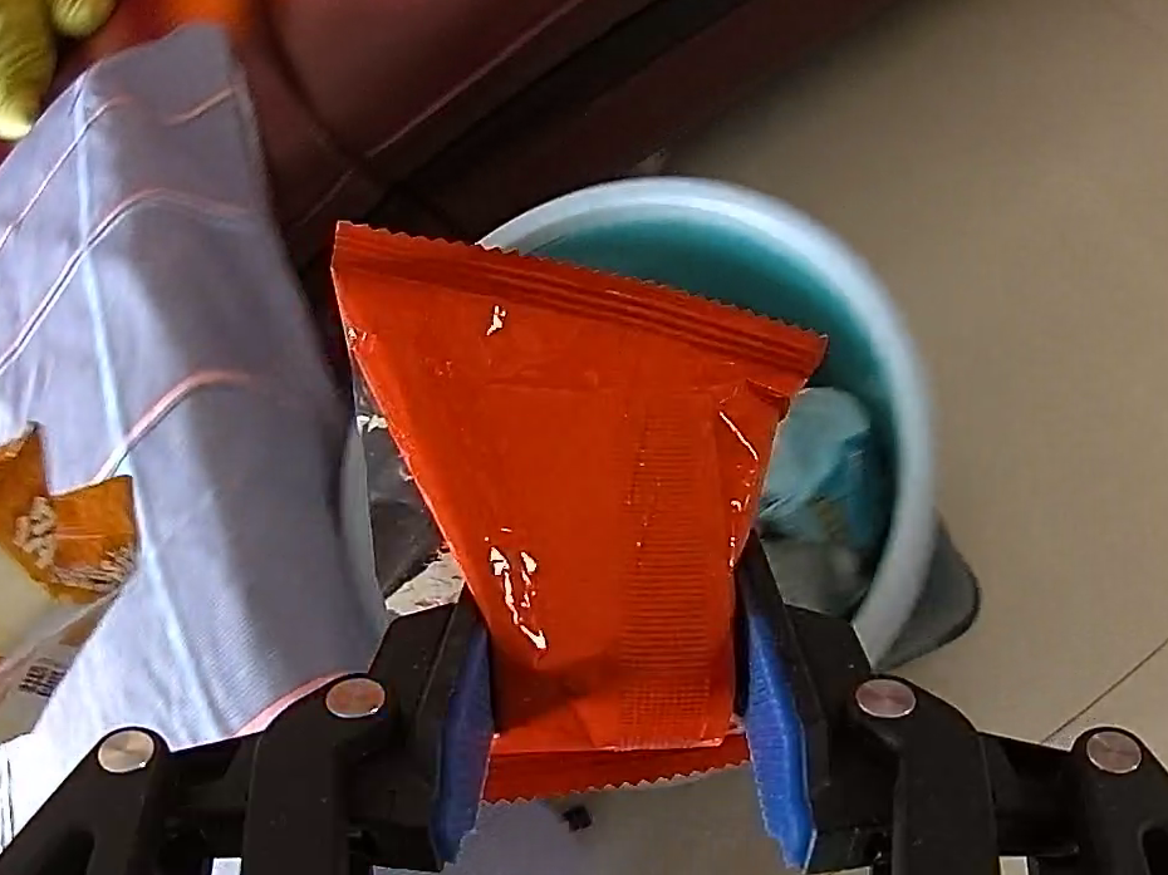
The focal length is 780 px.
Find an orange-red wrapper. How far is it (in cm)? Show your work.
Pixel: (583, 428)
Edge pixels: (497, 716), (585, 269)
Span in the image = √((585 - 497)² + (716 - 269)²) = 456 px
True span ≈ 6.3 cm
Distance = focal length · true span / span in the image = 780 · 6.3 / 456 = 10.8 cm
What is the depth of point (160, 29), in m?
0.64
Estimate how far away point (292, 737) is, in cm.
6.6
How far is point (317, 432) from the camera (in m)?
0.34
